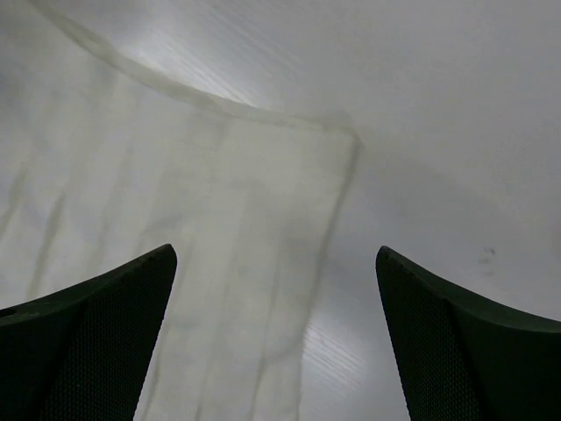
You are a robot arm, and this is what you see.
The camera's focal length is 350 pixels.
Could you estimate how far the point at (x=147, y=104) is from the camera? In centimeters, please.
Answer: 29.1 cm.
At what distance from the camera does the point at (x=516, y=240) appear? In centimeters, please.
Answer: 31.5 cm.
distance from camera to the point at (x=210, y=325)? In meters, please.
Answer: 0.333 m.
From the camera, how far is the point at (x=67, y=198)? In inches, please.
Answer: 12.0 in.
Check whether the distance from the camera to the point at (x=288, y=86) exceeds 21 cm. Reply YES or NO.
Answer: YES.
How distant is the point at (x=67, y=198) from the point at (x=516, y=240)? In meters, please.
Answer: 0.410 m.
